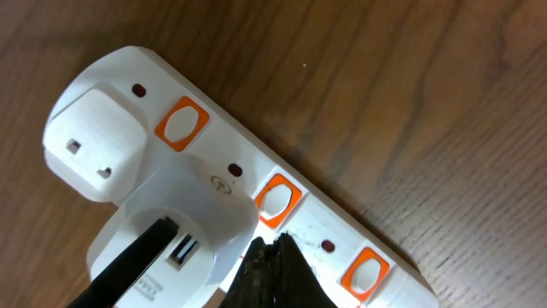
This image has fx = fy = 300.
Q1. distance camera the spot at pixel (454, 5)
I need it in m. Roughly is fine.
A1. 0.14

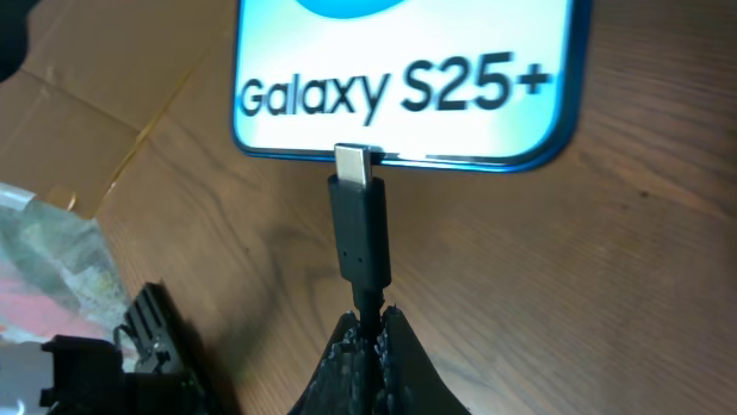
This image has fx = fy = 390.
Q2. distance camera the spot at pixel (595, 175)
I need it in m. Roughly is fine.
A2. 0.30

